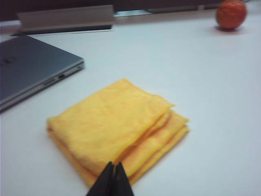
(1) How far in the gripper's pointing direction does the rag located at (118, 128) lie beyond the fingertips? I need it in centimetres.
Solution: 12.4
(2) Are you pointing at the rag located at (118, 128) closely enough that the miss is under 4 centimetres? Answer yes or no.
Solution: no
